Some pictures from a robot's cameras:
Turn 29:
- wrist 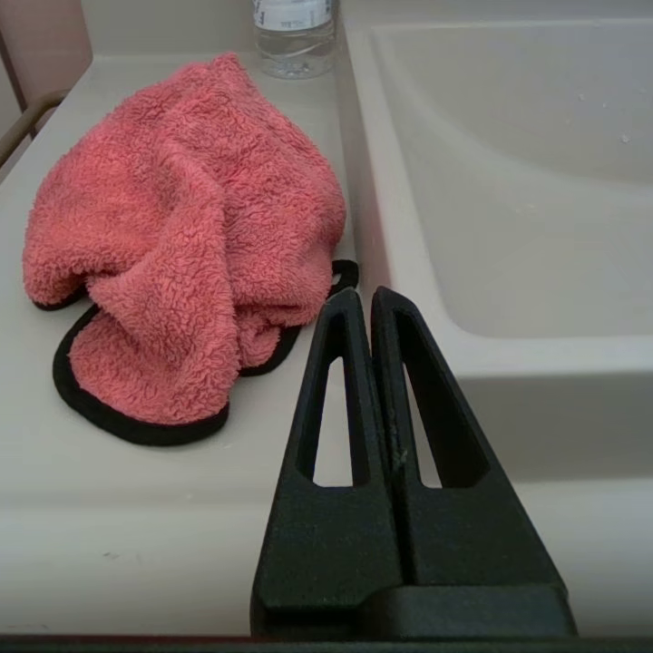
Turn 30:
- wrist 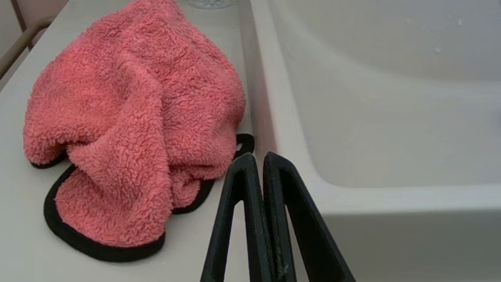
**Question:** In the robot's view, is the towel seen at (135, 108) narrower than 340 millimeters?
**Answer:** Yes

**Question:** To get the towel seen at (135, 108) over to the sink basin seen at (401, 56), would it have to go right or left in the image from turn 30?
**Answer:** Right

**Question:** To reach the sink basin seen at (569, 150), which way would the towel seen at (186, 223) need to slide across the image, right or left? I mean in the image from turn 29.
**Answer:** Right

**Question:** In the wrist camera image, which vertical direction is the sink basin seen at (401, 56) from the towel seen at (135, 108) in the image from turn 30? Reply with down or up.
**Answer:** Up

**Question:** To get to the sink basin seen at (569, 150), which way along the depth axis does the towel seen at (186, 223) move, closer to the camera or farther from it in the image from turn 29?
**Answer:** Farther

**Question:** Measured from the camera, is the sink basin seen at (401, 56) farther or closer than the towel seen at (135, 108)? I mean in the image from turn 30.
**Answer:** Farther

